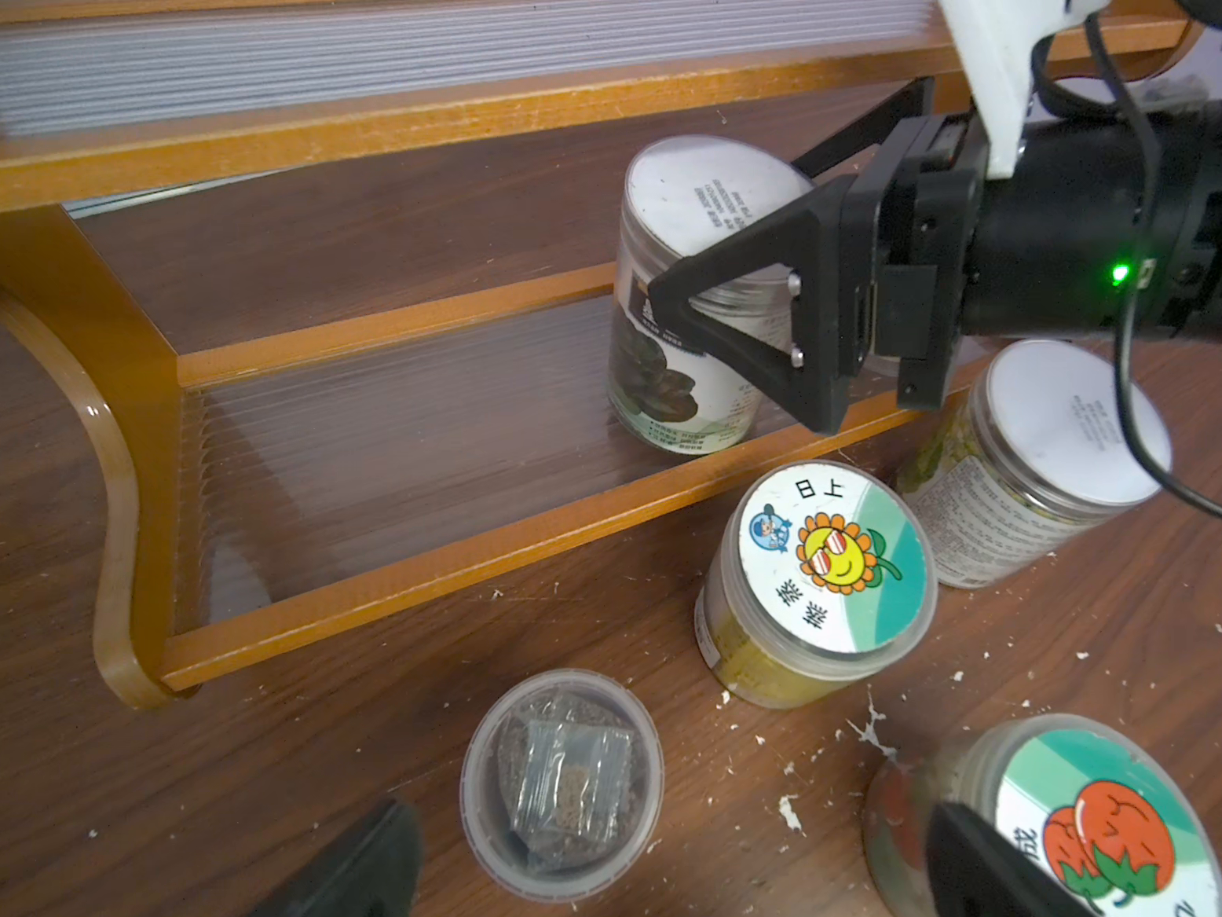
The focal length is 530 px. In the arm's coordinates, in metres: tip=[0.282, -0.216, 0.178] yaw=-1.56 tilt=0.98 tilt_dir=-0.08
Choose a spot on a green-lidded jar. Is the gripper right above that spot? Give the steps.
Green-lidded jar: at (817, 597)
Spot straight below the gripper: (625, 818)
Error right in the image ≈ 0.069 m
Error up in the image ≈ 0.068 m
Image right, in the arm's axes = (cos(yaw), sin(yaw)) = (cos(-1.56), sin(-1.56)) = (0.011, -1.000)
Image up, in the arm's axes = (-sin(yaw), cos(yaw)) = (1.000, 0.011)
Move = error right · image right + error up · image up = 0.069 · (0.011, -1.000) + 0.068 · (1.000, 0.011) = (0.069, -0.068) m
Target = tip + move = (0.282, -0.216) + (0.069, -0.068) = (0.351, -0.284) m
Length of the move = √(0.069² + (-0.068)²) = 0.097 m
Lined up (within 0.02 m)? 0.097 ≥ 0.02, so no
